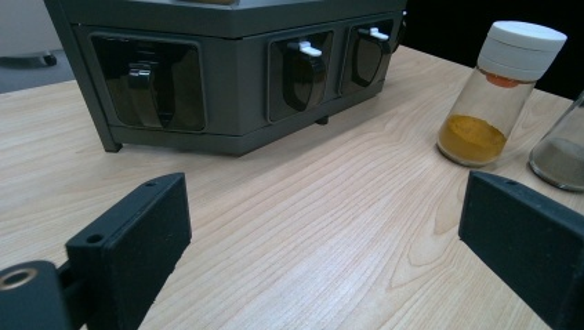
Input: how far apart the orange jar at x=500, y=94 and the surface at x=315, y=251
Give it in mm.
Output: About 258 mm
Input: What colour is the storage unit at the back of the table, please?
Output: Black
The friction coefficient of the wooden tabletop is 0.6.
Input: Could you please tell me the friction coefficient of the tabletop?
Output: 0.6
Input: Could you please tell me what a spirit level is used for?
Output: A spirit level is used to check whether a surface is perfectly horizontal or vertical.
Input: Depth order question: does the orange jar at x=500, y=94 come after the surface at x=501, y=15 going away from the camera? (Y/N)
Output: N
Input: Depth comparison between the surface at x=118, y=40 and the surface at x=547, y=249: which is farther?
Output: The surface at x=118, y=40
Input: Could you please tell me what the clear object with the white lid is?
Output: A jar of powder
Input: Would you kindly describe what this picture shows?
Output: A black storage unit with clear-fronted compartments stands on a light wooden table near two jars of powder, with dark gripper fingers in the foreground.
